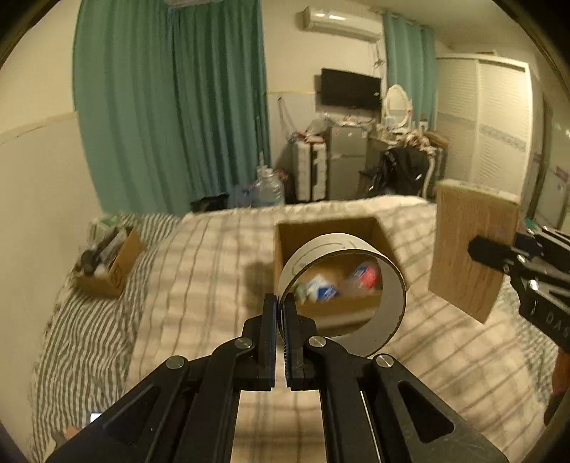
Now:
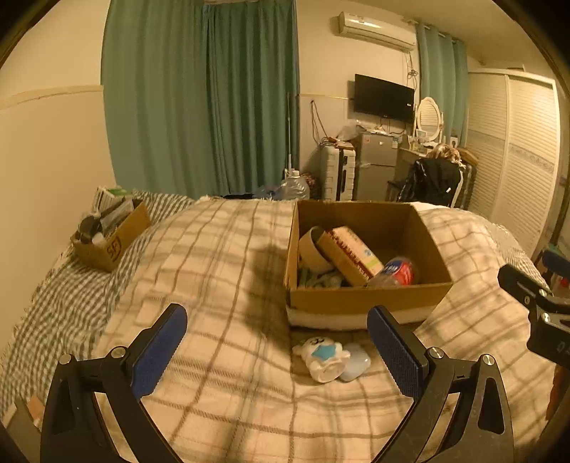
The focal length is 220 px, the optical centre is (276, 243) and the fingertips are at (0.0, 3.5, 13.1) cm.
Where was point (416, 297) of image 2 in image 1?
[378, 298]
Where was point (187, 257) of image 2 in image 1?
[191, 281]
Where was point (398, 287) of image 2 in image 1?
[363, 293]
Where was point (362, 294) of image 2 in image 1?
[335, 301]
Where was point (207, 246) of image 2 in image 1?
[204, 268]
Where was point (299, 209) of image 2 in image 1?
[278, 230]
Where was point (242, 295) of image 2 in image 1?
[241, 309]
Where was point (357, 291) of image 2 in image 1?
[331, 300]
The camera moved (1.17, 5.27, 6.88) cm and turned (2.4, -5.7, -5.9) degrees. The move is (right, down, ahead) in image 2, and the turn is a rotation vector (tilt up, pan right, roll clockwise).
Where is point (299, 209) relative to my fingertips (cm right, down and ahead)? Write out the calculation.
In image 1: (278, 230)
Lens distortion: small
Corrected for the turn = (278, 230) rotated by (-2.4, 5.7, 5.9) degrees = (301, 241)
Disparity in y = 241 - 209 = 32 px
Pixels from centre = 241 - 243 = -2 px
Depth = (focal length * move down - pixels from centre * move ahead) / disparity = (220 * 5.27 - (-2) * 6.88) / 32 = (1159.4 - (-13.76)) / 32 = 1173.16 / 32 = 36.7 cm
Right of the camera = (x - centre x) * depth / focal length = (299 - 276) * 36.7 / 220 = 3.8 cm
Down from the camera = (y - centre y) * depth / focal length = (209 - 243) * 36.7 / 220 = -5.7 cm
From the fingertips = (right, down, depth) - fingertips = (3.8, -5.7, 36.7) - (0.0, 3.5, 13.1) = (3.8, -9.2, 23.6) cm
If I closed now, would that point be between the fingertips? no
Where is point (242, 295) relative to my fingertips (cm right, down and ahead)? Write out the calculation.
In image 1: (241, 309)
Lens distortion: too large to triangulate
Estimated depth ≈ 30.2 cm
Right of the camera ≈ -4.8 cm
Down from the camera ≈ 7.3 cm
From the fingertips = (right, down, depth) - fingertips = (-4.8, 7.3, 30.2) - (0.0, 3.5, 13.1) = (-4.8, 3.8, 17.1) cm
If I closed now, would that point be between the fingertips? no
